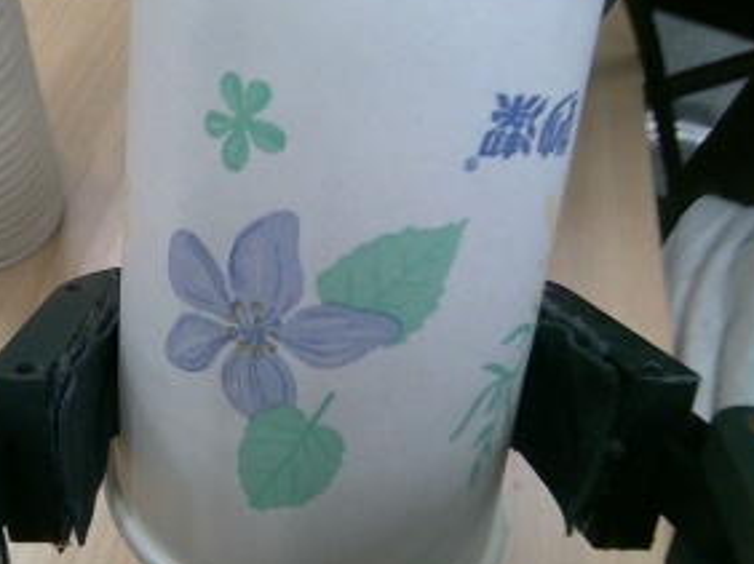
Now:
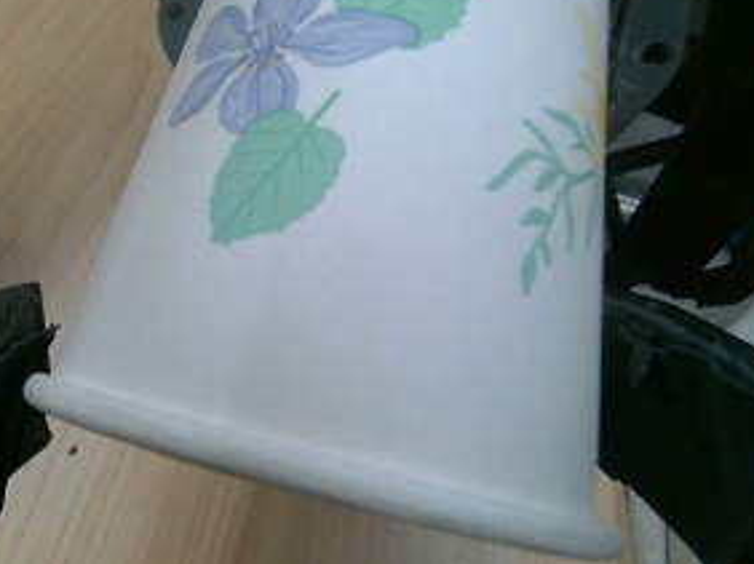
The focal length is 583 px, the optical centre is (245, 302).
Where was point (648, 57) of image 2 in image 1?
moved
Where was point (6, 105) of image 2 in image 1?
[70, 39]
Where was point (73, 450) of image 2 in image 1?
hidden
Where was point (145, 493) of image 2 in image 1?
hidden
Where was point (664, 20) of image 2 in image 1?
moved
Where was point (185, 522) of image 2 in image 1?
hidden
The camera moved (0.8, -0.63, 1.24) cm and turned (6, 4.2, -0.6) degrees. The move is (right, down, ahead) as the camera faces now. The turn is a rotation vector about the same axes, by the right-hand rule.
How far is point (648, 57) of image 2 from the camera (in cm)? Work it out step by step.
In image 1: it moved, so can't triangulate
Depth ≈ 11.8 cm
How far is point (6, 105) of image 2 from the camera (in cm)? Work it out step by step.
In image 1: (70, 39)
Lens distortion: small
Corrected for the turn = (70, 39) rotated by (-6, -4.2, 0.6) degrees = (33, 102)
Disparity in x = 33 - 6 = 27 px
Pixels from centre = 33 - 245 = -212 px
Depth = (focal length · move right - pixels from centre · move ahead) / disparity = (583 · 0.8 - (-212) · 1.24) / 27 = (466.4 - (-262.88)) / 27 = 729.28 / 27 = 27.0 cm
